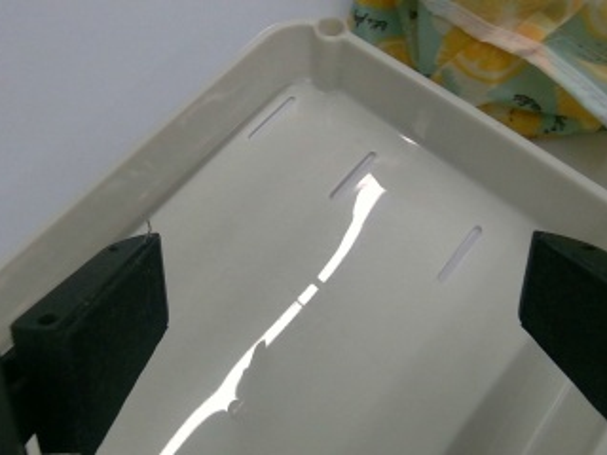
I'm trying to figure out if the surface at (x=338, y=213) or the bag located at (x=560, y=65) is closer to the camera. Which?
The bag located at (x=560, y=65)
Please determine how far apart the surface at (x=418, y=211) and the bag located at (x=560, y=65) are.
~3.2 inches
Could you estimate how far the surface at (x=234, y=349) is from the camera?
~7.0 inches
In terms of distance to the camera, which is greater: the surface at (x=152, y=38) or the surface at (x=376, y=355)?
The surface at (x=152, y=38)
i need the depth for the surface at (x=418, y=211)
~7.8 inches
